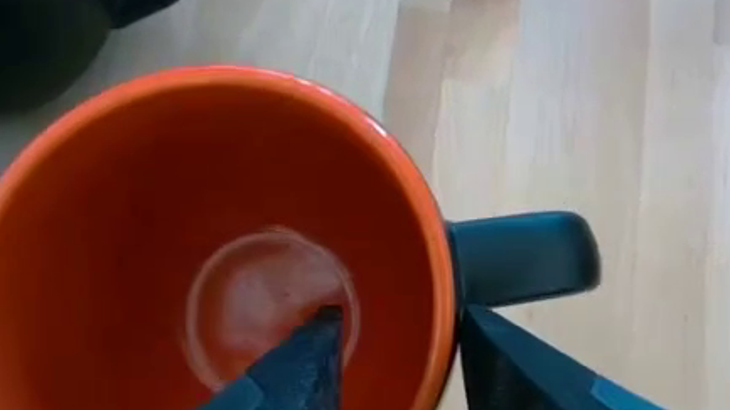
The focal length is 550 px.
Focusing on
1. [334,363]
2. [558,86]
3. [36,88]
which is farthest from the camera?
[558,86]

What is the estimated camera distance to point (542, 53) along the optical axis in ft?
1.263

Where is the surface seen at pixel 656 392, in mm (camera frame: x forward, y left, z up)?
(339, -182, -117)

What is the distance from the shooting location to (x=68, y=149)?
10.1 cm

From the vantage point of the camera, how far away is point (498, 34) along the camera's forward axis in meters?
0.386

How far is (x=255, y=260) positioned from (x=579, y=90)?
1.003ft

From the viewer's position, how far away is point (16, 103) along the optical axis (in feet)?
0.586

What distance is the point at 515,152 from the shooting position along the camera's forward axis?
0.368 meters

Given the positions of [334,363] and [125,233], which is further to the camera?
[125,233]

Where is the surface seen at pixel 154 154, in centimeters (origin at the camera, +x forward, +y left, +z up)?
(11.5, 4.5, 1.1)

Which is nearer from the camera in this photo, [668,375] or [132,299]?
[132,299]

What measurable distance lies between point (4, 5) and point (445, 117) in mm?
269

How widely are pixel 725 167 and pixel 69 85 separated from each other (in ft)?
1.292

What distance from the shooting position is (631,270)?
355 mm

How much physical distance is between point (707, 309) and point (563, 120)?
153 mm

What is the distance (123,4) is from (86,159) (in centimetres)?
11.2

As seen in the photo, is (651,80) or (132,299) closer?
(132,299)

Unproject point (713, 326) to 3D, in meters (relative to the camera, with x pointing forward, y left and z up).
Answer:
(0.350, -0.223, -0.078)

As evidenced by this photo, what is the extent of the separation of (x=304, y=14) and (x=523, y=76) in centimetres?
20.8

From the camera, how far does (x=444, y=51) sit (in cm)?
38.1

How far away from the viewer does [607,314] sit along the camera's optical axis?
34.8 centimetres

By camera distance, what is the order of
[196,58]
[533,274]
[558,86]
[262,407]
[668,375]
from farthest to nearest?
[558,86]
[668,375]
[196,58]
[533,274]
[262,407]

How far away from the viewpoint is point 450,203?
358mm
